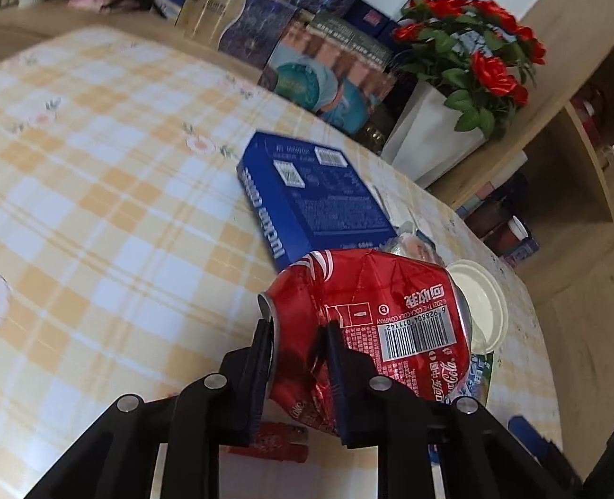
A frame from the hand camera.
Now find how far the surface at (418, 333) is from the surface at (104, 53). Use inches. Roughly 18.7 in
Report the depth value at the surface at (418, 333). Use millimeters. Roughly 122 mm
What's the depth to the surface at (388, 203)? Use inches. Roughly 14.1 in
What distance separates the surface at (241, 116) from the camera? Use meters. Roughly 0.323 m
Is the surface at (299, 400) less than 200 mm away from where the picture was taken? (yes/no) Yes
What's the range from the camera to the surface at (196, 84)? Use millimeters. Roughly 319 mm
